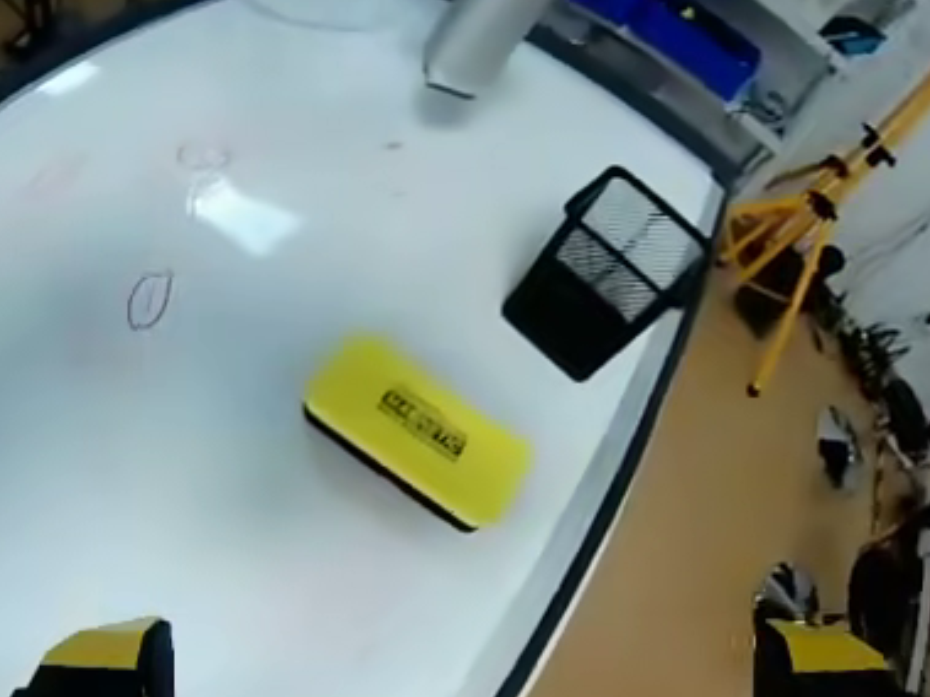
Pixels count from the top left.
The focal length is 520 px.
The object referred to as the yellow eraser at [371, 396] is roughly 11.1 cm long.
The range from the camera to the yellow eraser at [371, 396] is 24.3 cm.
The breadth of the yellow eraser at [371, 396] is about 5.1 cm.
